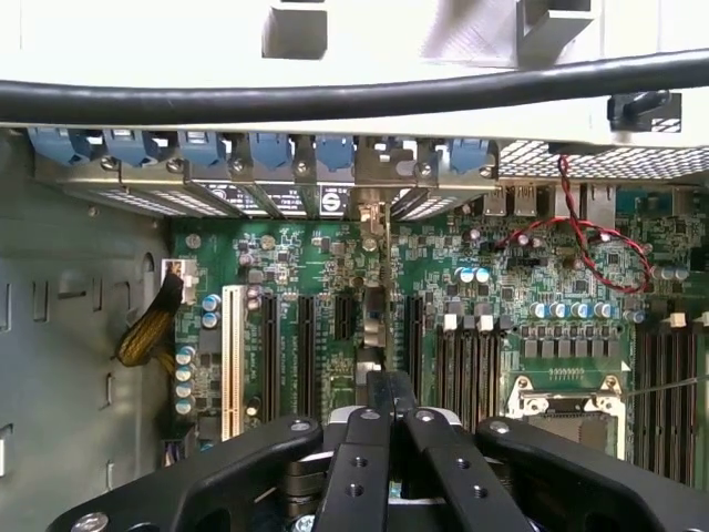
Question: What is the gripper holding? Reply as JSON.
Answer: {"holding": null}

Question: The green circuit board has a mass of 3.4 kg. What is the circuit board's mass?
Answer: 3.4 kg

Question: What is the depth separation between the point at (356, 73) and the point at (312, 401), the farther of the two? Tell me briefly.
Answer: 0.149 metres, approximately.

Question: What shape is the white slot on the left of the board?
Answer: long, narrow rectangle

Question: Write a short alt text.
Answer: A black robot gripper in front of a green circuit board inside an open computer case.

